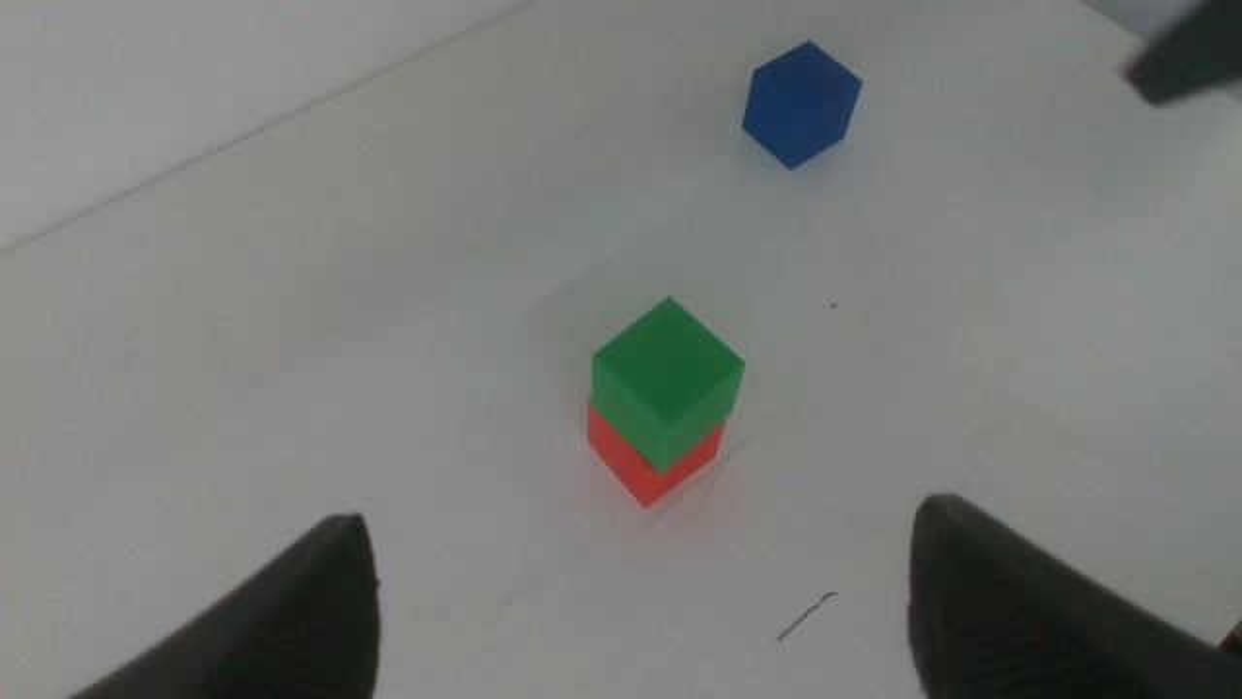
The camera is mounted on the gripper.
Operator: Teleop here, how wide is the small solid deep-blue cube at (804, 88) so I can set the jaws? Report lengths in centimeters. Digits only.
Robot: 7.4
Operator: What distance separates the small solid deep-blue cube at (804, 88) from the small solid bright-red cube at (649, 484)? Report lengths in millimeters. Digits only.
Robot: 295
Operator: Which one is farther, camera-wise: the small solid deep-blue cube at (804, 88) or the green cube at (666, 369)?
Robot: small solid deep-blue cube
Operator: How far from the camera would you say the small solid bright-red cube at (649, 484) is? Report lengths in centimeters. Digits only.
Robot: 44.3
